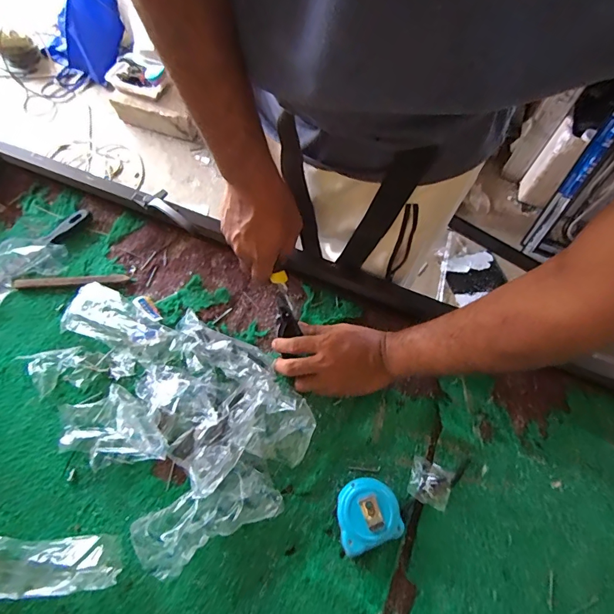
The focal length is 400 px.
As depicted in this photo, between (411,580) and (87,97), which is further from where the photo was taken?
(87,97)

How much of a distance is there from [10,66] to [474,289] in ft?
6.812

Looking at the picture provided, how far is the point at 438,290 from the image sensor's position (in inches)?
52.43

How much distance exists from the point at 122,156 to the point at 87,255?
1173mm

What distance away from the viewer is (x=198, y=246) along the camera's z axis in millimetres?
614

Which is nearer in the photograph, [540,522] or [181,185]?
[540,522]

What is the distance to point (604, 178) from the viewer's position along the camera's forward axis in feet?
4.058

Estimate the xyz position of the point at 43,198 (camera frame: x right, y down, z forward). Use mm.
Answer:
(-421, -174, 643)

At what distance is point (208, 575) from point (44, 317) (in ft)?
1.292

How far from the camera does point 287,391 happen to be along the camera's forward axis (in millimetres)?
521

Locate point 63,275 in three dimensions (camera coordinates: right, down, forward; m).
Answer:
(-0.352, -0.046, 0.584)

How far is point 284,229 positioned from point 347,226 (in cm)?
10.5

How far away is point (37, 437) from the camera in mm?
488

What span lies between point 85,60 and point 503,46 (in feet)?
6.723

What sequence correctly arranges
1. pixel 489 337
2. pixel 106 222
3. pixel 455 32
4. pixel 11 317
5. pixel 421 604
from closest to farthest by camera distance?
pixel 455 32 < pixel 489 337 < pixel 421 604 < pixel 11 317 < pixel 106 222

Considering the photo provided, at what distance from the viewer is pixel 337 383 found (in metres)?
0.499

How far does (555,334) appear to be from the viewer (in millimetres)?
298

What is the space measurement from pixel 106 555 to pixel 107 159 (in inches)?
59.02

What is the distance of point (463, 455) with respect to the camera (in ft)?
1.595

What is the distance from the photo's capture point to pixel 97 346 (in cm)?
53.7

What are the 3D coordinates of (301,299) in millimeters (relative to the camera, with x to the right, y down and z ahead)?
(-8, -10, 571)

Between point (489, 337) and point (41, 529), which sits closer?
point (489, 337)

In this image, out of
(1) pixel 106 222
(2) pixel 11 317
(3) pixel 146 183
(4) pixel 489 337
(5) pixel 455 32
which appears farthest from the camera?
(3) pixel 146 183
